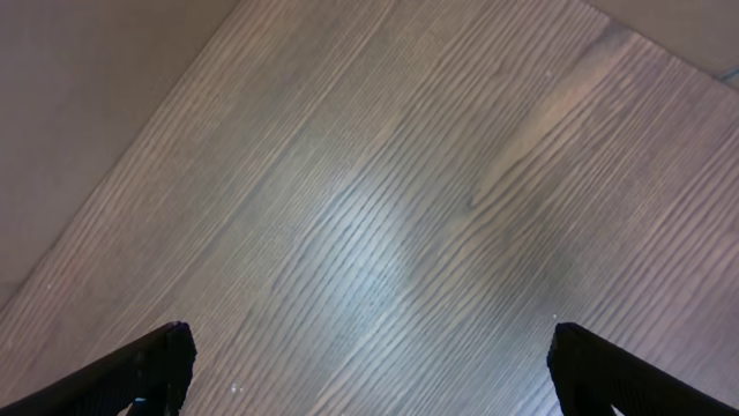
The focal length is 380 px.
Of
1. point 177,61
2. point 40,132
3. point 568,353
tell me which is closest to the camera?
point 568,353

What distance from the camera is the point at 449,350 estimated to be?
395mm

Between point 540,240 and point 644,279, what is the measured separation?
4.20 inches

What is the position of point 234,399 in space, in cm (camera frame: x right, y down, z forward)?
(-14.9, 21.9, 42.2)

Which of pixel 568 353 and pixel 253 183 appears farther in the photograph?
pixel 253 183

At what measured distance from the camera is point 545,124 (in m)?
0.40

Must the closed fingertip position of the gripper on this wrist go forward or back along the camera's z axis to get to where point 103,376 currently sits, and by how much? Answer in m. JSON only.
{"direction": "back", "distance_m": 0.029}

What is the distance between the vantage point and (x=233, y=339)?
1.406 feet

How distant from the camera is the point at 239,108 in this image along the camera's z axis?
0.45 m

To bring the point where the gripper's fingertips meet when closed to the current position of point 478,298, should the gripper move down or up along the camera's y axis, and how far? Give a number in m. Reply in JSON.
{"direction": "down", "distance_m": 0.063}

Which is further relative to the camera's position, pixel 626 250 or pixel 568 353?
pixel 626 250

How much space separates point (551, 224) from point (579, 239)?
0.03 m

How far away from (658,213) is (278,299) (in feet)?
1.36

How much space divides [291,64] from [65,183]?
0.974ft

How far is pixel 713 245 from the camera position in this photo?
0.37 metres

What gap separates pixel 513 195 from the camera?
0.40 meters

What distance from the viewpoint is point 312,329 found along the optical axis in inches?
16.42

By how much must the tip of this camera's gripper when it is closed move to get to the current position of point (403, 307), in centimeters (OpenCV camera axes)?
(4.1, 7.5, 31.1)

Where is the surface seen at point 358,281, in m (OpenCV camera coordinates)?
(-0.008, 0.083, 0.415)

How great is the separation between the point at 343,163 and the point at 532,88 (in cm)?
22.4

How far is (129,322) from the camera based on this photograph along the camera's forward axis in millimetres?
448

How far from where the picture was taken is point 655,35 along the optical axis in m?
0.40

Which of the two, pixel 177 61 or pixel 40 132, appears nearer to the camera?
pixel 40 132

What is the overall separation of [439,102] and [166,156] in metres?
0.34

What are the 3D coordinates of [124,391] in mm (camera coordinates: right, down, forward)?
(-46, 35, 71)

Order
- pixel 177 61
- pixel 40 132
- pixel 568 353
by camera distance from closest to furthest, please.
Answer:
1. pixel 568 353
2. pixel 40 132
3. pixel 177 61

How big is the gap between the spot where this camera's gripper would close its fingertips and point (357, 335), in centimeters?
33.3
